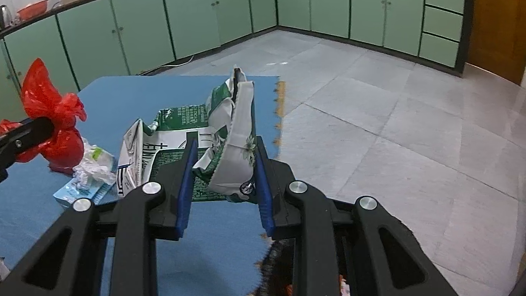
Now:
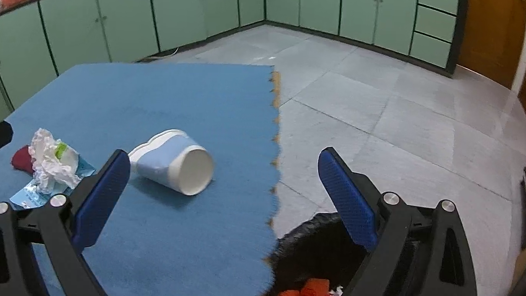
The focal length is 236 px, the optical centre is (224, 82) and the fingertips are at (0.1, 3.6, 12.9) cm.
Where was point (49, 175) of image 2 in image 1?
[89, 174]
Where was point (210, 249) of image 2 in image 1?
[222, 228]
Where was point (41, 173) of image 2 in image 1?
[81, 173]
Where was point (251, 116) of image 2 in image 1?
[257, 123]
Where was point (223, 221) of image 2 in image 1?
[232, 208]
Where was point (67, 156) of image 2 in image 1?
[103, 158]
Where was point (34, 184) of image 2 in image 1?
[75, 182]
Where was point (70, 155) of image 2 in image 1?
[106, 157]
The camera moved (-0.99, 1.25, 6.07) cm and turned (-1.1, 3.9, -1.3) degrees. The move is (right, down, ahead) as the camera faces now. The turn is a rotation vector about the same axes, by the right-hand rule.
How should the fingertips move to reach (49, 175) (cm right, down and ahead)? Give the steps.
Match in image 1: (89, 174)
Lens distortion: too large to triangulate
Depth by eye ~ 19.4 cm
Right of the camera ~ -19.5 cm
Down from the camera ~ 10.3 cm
Offset = (right, down, depth) - fingertips = (-19.5, 10.3, 19.4) - (0.1, 3.6, 12.9) = (-19.6, 6.7, 6.5) cm
Between the fingers? no
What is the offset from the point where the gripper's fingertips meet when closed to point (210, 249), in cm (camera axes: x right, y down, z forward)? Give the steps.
Match in image 1: (222, 228)
Lens distortion: too large to triangulate
Depth by eye ~ 16.3 cm
Right of the camera ~ -1.2 cm
Down from the camera ~ 14.1 cm
Offset = (right, down, depth) - fingertips = (-1.2, 14.1, 16.3) - (0.1, 3.6, 12.9) = (-1.3, 10.5, 3.4) cm
Between the fingers? no
